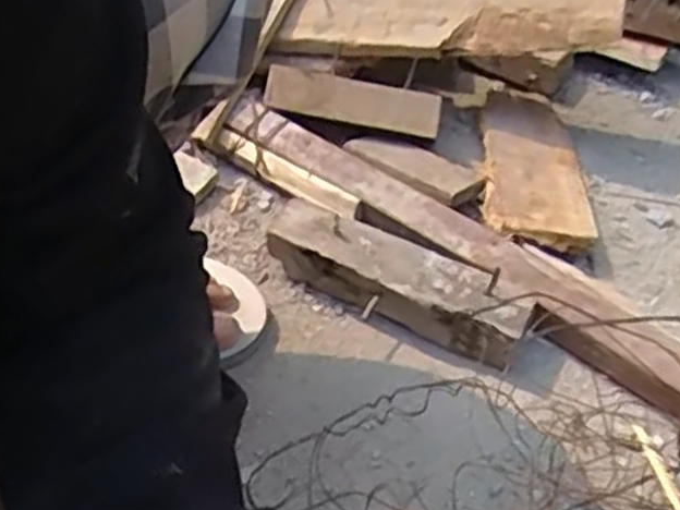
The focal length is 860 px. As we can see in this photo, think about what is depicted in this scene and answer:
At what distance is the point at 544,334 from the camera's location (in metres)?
0.63

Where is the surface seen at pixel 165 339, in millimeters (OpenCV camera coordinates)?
(-59, 29, 290)

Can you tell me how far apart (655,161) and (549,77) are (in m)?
0.14

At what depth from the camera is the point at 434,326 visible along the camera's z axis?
0.61 m

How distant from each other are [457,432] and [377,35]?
0.38m

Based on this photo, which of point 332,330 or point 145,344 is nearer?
point 145,344

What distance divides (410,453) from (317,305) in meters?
0.14

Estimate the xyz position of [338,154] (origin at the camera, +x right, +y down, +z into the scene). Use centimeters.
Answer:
(-0.1, -8.4, 71.5)

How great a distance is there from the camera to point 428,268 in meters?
0.62

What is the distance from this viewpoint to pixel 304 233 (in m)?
0.63

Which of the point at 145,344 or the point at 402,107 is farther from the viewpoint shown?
the point at 402,107

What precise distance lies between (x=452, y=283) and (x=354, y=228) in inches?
3.34

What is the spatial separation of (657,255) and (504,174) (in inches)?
5.55

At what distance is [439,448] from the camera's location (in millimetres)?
563

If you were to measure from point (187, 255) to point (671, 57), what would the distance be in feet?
2.50

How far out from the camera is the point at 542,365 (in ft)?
2.03

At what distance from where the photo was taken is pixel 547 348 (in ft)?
2.06

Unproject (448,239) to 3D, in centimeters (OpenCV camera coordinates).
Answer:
(8.2, -1.2, 65.2)

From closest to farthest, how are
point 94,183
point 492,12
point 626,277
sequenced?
point 94,183
point 626,277
point 492,12

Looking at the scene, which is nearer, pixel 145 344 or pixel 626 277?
pixel 145 344

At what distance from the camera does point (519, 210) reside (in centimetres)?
68.8

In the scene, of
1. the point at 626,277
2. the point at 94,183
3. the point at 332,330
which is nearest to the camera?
the point at 94,183

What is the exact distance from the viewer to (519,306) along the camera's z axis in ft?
1.97
